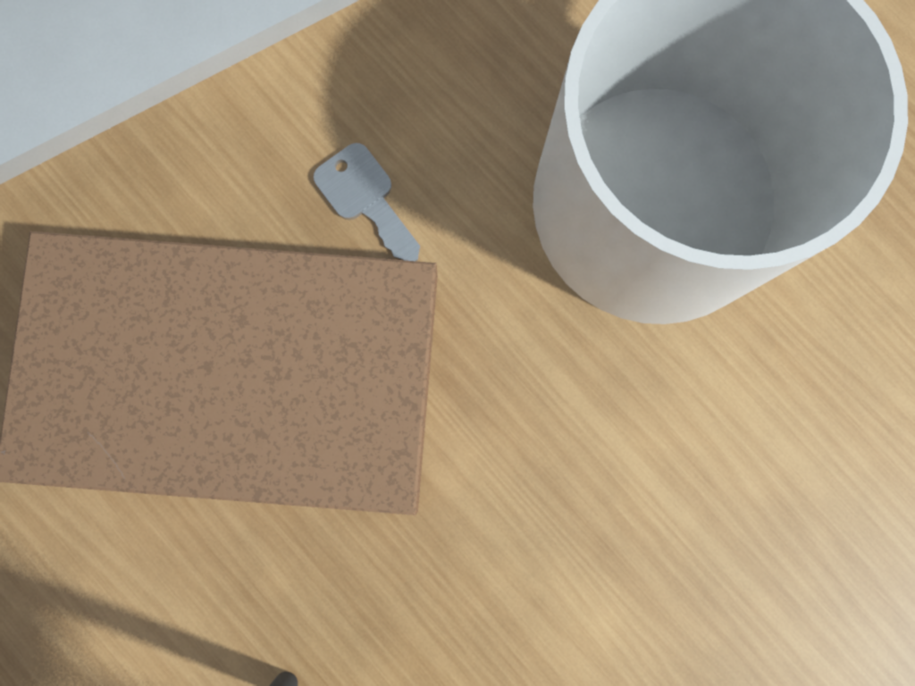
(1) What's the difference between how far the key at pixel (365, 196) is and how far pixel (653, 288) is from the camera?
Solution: 4.9 cm.
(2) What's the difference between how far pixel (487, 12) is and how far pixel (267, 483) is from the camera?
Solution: 4.0 cm.
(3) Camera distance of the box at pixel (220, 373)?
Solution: 25.1 cm.
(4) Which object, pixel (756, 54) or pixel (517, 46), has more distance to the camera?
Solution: Pixel (517, 46).
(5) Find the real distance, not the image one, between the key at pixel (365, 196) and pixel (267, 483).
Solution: 9.2 cm.
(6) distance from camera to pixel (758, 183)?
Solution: 27.6 cm.
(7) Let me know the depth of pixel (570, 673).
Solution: 26.1 cm.
